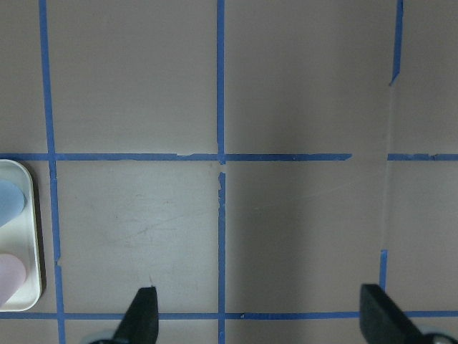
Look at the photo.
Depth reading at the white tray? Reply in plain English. About 480 mm from the camera.
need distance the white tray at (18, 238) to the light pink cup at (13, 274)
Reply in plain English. It's about 50 mm.
